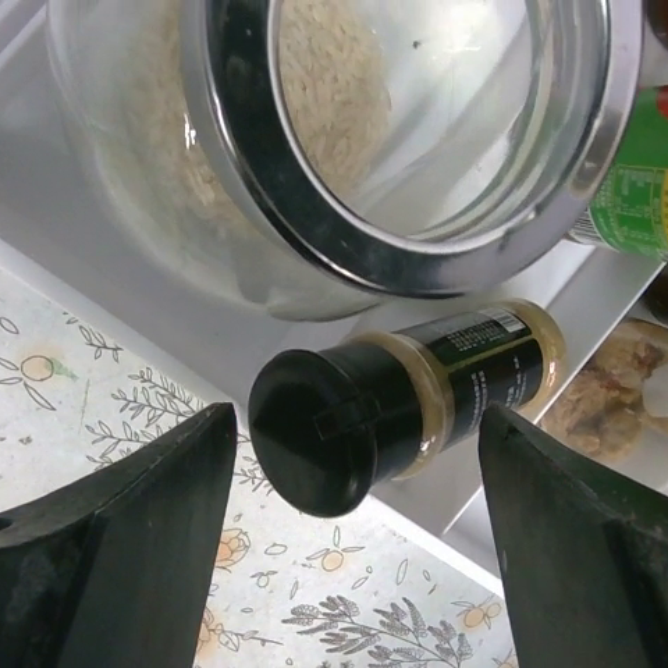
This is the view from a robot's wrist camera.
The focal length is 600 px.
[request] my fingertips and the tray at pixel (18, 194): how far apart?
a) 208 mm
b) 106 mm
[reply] b) 106 mm
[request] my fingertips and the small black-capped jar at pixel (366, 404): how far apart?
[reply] 16 mm
